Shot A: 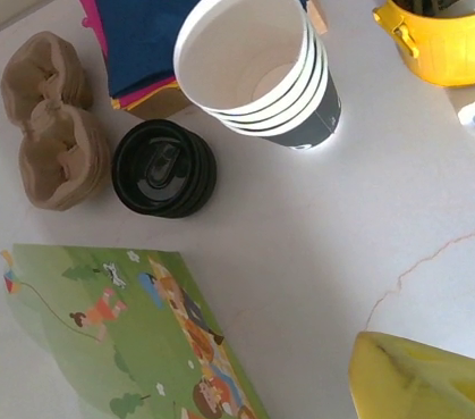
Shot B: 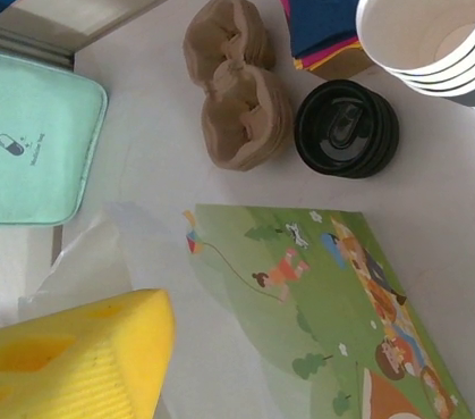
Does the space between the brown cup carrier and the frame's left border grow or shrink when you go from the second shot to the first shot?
Shrink
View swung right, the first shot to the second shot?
No
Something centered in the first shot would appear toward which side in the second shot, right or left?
Right
